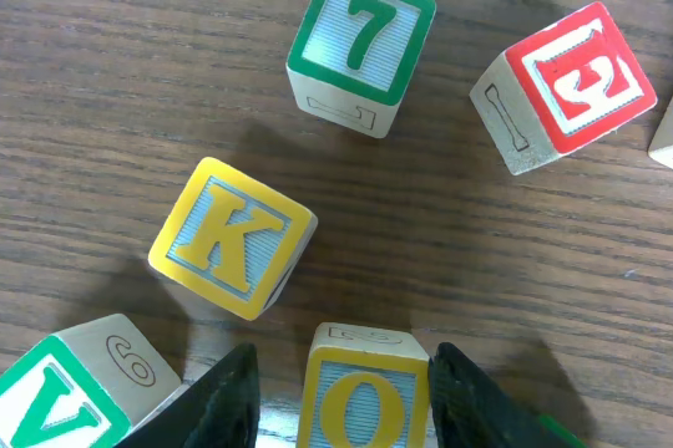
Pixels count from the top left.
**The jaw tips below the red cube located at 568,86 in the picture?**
Yes.

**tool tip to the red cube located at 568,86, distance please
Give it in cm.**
Something like 8.8 cm.

